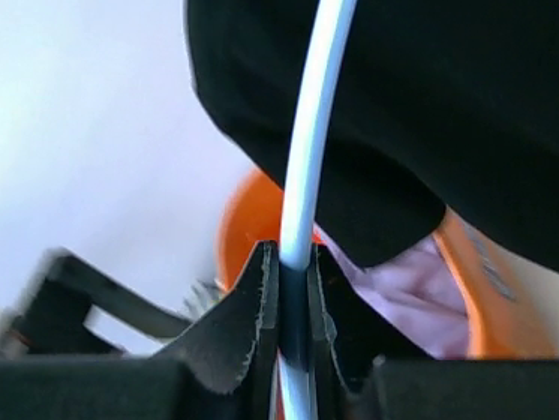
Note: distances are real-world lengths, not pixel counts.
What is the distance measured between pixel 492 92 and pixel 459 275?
0.18m

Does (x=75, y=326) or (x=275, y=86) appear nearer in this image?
(x=275, y=86)

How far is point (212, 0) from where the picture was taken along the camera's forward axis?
252 mm

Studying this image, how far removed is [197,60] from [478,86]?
0.471 ft

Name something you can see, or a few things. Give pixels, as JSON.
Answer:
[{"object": "pale-blue hanger", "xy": [327, 33]}]

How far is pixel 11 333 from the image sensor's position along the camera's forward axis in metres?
0.39

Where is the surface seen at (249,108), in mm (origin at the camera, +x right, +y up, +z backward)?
(-15, 52, -300)

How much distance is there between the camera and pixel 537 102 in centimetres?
30.7

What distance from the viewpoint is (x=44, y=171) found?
0.86 meters

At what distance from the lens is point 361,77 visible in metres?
0.28

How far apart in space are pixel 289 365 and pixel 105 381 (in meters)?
0.09

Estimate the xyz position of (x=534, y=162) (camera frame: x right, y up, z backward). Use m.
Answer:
(0.149, 0.028, -0.335)

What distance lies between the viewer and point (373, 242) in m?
0.40

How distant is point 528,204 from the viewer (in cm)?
35.4

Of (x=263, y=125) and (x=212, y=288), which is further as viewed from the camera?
(x=212, y=288)

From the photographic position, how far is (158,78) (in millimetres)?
871

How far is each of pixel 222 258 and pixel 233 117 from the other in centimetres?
43.3

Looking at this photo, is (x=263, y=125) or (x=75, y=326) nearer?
(x=263, y=125)
